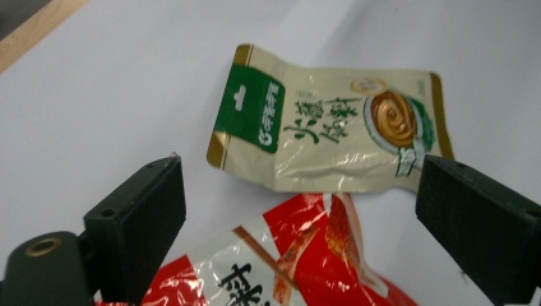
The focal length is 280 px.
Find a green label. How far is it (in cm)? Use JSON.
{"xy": [249, 119], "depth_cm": 20.4}
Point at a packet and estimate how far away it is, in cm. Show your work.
Pixel: (329, 130)
Edges: (218, 111), (449, 145)
Span in the image = √((449 - 218)² + (145 - 111)²) = 233 px
Real span ≈ 17.4 cm
Distance = focal length × real span / span in the image = 280 × 17.4 / 233 = 20.9 cm
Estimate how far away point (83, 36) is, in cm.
30.7
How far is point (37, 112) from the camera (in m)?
0.27
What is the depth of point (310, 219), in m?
0.18
